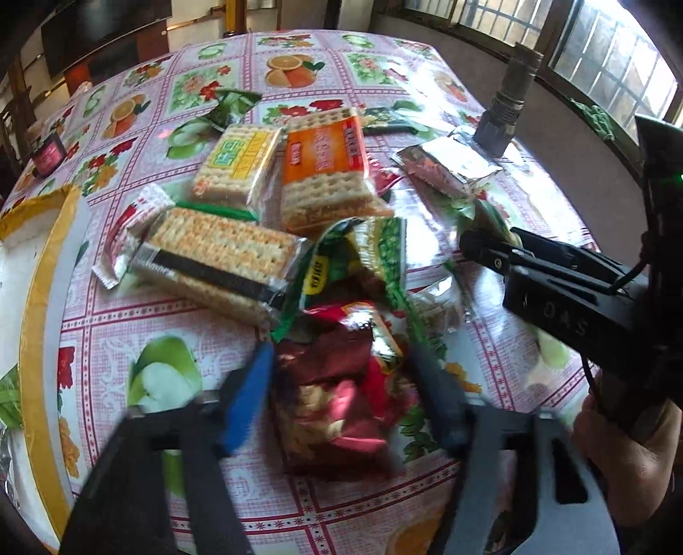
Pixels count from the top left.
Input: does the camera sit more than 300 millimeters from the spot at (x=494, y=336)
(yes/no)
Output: No
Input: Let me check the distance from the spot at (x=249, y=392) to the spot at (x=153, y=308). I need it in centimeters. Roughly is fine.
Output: Approximately 9 centimeters
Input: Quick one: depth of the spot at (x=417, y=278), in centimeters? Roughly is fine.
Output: Approximately 15 centimeters
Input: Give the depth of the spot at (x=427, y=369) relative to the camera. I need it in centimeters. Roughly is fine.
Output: Approximately 9 centimeters
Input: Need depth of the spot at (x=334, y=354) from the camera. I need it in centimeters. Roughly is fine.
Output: Approximately 10 centimeters
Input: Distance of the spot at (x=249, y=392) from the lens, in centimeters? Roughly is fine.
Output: Approximately 8 centimeters
